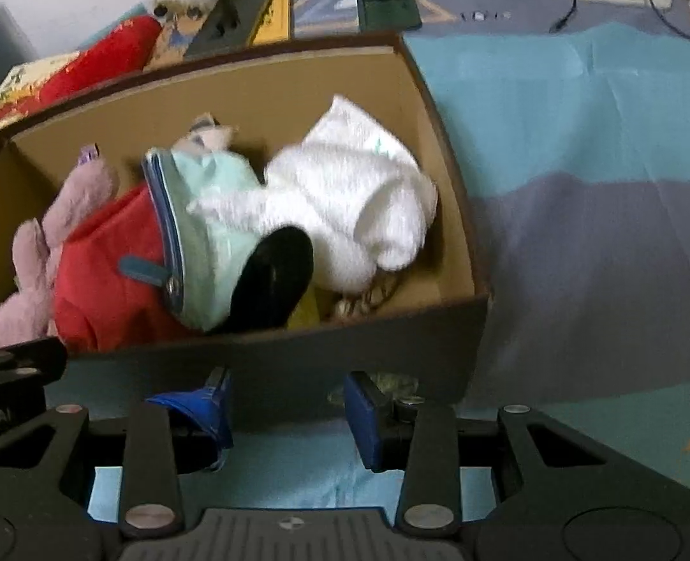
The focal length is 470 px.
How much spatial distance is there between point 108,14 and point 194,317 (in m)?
0.61

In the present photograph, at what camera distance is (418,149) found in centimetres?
28.8

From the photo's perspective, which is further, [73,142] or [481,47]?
[481,47]

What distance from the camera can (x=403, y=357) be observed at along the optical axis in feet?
0.63

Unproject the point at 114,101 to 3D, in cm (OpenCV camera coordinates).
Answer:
(-16.5, -13.0, 29.8)

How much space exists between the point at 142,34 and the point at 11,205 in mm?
314

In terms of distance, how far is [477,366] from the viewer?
0.861ft

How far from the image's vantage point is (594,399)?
9.48 inches

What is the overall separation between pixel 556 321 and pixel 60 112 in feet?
1.22

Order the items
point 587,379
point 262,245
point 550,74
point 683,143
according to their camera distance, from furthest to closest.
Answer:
point 550,74
point 683,143
point 587,379
point 262,245

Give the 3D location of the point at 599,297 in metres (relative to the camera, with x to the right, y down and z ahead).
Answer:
(0.164, 0.012, 0.274)

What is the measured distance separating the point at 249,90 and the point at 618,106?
324 mm

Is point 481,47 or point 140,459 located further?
point 481,47

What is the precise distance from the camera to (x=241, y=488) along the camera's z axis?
23.9 centimetres

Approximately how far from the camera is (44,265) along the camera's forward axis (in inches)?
10.31

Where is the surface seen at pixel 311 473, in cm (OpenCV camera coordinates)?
(-1.6, 10.3, 23.9)

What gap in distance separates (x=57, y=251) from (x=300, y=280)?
174mm

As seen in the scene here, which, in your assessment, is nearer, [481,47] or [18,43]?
[481,47]

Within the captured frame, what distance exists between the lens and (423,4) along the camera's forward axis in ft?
1.64

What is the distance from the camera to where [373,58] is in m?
0.29

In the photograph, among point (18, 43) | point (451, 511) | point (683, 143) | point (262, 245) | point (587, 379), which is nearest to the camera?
point (451, 511)

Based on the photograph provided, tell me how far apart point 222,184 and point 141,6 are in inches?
19.76

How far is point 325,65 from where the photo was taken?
0.29 meters
